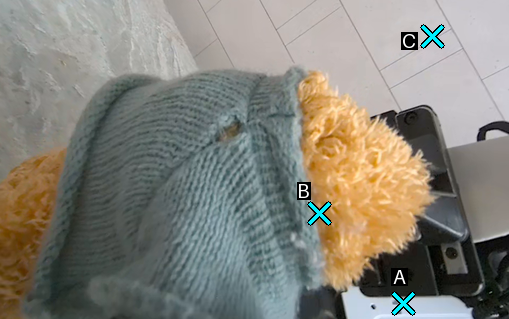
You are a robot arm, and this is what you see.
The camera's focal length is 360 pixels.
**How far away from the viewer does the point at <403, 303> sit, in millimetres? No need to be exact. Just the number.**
474

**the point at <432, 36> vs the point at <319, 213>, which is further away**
point at <432, 36>

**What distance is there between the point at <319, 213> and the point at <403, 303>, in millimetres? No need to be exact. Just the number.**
420

